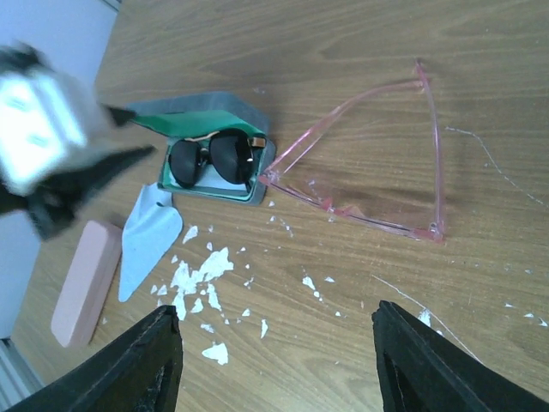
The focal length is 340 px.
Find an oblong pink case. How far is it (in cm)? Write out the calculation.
Location: (82, 296)
Edge pixels: (65, 346), (108, 223)
Apparent span = √((108 - 65)² + (346 - 223)²) = 130 px
Physical span ≈ 16.4 cm
Depth = focal length · physical span / apparent span = 340 · 16.4 / 130 = 42.9 cm
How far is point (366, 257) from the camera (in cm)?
25.2
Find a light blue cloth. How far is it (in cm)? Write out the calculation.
Location: (153, 227)
Edge pixels: (119, 299), (169, 193)
Apparent span = √((169 - 119)² + (299 - 193)²) = 117 px
Physical span ≈ 15.0 cm
Depth = focal length · physical span / apparent span = 340 · 15.0 / 117 = 43.6 cm
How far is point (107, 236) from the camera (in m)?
0.431
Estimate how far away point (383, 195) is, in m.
0.256
